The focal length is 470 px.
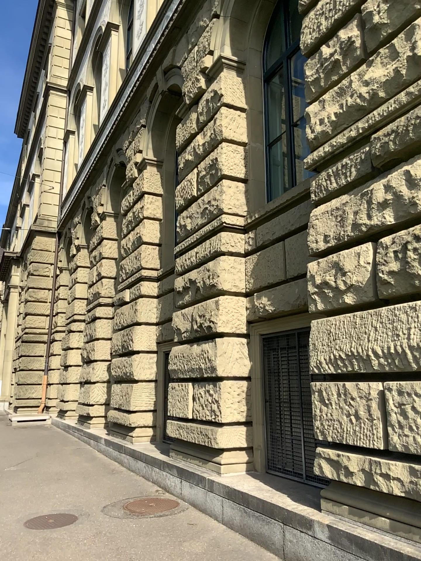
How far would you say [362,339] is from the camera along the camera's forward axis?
11.2 feet

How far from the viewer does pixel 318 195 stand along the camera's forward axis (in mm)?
4266

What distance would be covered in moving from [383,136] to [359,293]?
3.95 ft

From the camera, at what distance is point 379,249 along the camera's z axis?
335 centimetres

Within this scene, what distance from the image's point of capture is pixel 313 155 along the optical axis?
4258 millimetres

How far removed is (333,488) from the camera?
139 inches

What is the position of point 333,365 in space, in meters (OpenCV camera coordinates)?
(0.96, 0.71, 3.65)

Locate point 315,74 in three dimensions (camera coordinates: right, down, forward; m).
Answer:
(0.98, -1.84, 4.31)

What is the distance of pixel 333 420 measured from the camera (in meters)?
3.60

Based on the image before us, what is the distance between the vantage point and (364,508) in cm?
329

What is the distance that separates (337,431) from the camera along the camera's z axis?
356 centimetres

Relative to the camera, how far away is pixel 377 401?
3.21 m

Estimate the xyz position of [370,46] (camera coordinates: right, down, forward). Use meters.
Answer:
(1.29, -1.84, 3.76)

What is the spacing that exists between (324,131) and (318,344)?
1.88 m
